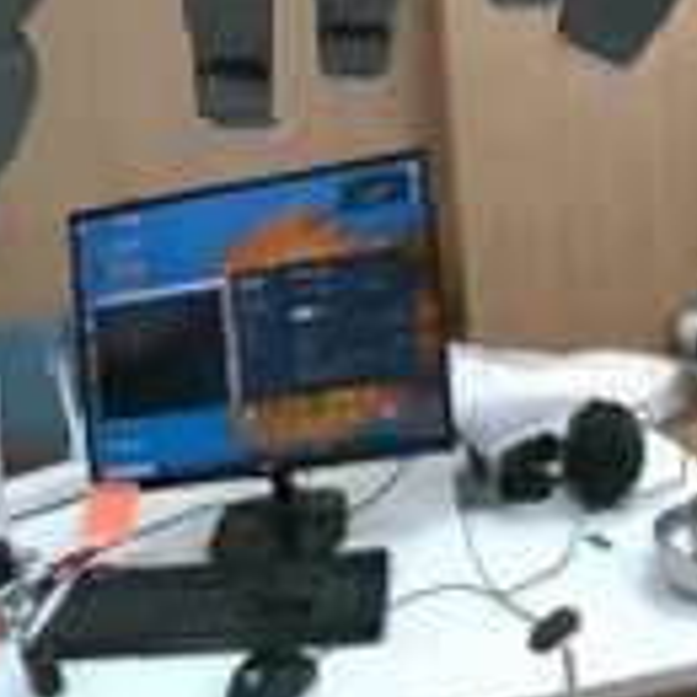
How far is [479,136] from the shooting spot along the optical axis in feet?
8.28

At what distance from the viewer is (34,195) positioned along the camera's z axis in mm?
2597

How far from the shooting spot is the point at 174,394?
1.09 metres

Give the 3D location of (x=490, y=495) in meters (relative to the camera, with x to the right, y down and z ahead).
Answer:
(0.211, 0.165, 1.119)

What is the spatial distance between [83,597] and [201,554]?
17.1cm

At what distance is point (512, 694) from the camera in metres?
0.75

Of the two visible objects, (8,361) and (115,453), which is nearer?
(115,453)

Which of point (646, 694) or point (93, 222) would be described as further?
point (93, 222)

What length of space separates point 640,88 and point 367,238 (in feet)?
6.25

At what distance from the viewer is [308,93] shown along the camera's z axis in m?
2.66

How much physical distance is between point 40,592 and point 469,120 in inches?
74.65

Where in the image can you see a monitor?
[260,319]

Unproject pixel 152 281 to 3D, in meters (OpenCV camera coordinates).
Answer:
(-0.292, -0.076, 1.083)

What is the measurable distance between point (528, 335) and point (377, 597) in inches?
72.90

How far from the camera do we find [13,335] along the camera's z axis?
2.48 meters

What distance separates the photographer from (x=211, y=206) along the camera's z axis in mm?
1071

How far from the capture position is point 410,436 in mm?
1057

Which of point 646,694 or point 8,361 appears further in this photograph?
point 8,361
